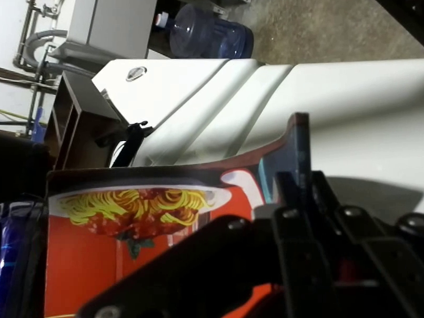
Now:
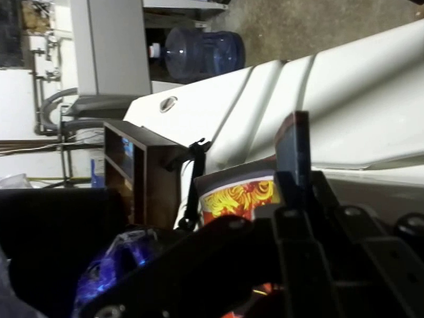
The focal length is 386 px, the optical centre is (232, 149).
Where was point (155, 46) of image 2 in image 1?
[164, 15]
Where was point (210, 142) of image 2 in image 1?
[153, 128]
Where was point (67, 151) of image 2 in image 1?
[41, 92]
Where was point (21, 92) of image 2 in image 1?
[12, 18]
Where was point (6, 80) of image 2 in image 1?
[0, 0]
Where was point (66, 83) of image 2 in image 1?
[61, 23]
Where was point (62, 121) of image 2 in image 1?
[44, 61]
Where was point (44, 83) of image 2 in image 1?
[39, 17]
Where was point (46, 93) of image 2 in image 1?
[37, 28]
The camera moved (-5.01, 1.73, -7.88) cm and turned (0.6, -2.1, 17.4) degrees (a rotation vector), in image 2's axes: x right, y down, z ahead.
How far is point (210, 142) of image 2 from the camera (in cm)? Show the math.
Same point in image 1: (153, 128)
Lens distortion: small
Corrected for the turn = (153, 128) rotated by (-0.6, 2.1, -17.4) degrees = (165, 154)
Disparity in x = 165 - 210 = -45 px
Pixels from centre = 165 - 232 = -67 px
Depth = (focal length * move right - pixels from centre * move ahead) / disparity = (386 * (-5.01) - (-67) * (-7.88)) / (-45) = (-1933.86 - 527.96) / (-45) = -2461.82 / (-45) = 54.7 cm
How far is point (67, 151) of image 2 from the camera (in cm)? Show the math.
Same point in image 1: (41, 92)
Lens distortion: small
Corrected for the turn = (41, 92) rotated by (-0.6, 2.1, -17.4) degrees = (51, 154)
Disparity in x = 51 - 67 = -16 px
Pixels from centre = 51 - 232 = -181 px
Depth = (focal length * move right - pixels from centre * move ahead) / disparity = (386 * (-5.01) - (-181) * (-7.88)) / (-16) = (-1933.86 - 1426.28) / (-16) = -3360.14 / (-16) = 210.0 cm
